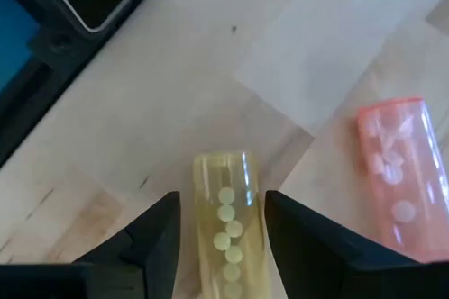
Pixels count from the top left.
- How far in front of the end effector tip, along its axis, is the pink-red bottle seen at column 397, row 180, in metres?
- ~0.007 metres
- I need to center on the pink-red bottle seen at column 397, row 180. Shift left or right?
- Right
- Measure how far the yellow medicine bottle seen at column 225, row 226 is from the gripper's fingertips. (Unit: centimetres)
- ~1.0 centimetres
